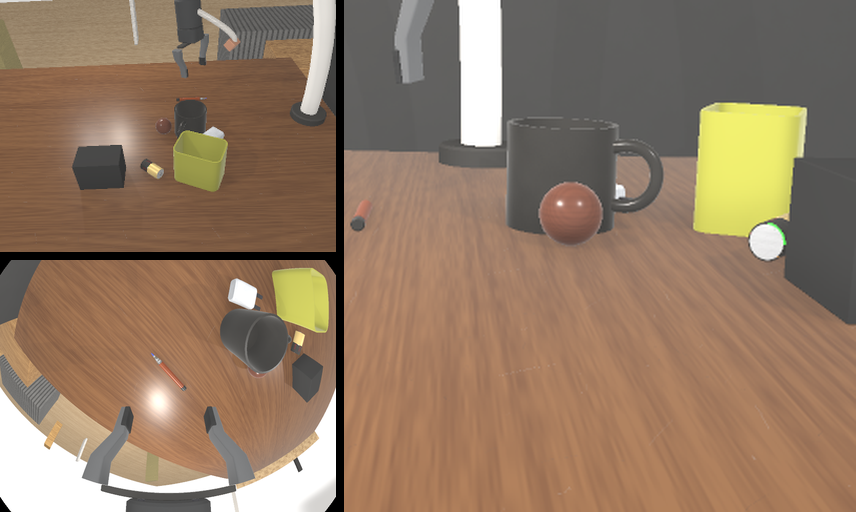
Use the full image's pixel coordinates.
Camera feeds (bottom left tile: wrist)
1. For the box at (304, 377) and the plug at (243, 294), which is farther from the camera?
The box is further.
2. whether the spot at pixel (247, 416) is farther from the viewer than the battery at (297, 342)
Yes.
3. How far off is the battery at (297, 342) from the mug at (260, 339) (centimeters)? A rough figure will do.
Best guess: 12 centimeters.
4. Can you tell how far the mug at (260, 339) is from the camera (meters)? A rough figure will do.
The camera is 0.17 meters from the mug at (260, 339).
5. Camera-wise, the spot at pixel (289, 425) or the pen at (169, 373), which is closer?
It looks like the pen at (169, 373) is nearer.
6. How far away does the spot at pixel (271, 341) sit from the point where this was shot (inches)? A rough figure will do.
It's 6 inches away.
